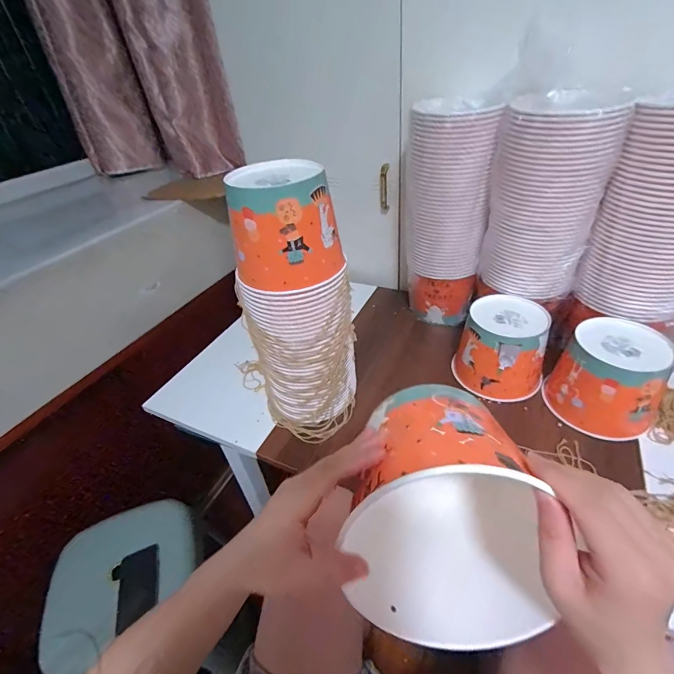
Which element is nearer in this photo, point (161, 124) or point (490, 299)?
point (490, 299)

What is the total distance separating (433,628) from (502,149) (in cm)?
64.4

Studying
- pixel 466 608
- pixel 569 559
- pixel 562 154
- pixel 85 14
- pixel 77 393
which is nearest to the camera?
pixel 569 559

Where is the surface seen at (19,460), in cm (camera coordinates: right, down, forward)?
(-68.2, 26.4, 78.0)

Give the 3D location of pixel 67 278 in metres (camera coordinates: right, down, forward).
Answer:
(-0.632, -0.137, 0.854)

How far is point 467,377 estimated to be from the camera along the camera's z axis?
691mm

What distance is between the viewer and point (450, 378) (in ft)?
2.414

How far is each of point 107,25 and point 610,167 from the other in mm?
1802

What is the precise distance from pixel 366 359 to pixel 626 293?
478 mm

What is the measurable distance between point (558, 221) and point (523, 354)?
232 mm

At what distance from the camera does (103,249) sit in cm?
89.3

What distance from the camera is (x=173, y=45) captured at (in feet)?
3.975

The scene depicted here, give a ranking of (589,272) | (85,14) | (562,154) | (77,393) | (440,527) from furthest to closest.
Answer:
(85,14)
(77,393)
(589,272)
(562,154)
(440,527)

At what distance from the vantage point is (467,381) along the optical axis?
0.690 m

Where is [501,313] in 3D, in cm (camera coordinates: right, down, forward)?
(30.0, -4.3, 66.3)

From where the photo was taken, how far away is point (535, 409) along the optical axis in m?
0.644

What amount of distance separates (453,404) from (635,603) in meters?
0.154

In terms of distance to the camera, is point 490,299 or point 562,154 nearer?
point 562,154

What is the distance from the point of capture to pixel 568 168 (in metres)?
0.571

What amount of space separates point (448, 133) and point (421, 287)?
0.320 metres

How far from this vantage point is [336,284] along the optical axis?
527mm

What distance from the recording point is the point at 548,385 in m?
0.658

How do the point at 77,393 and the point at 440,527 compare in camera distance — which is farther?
the point at 77,393
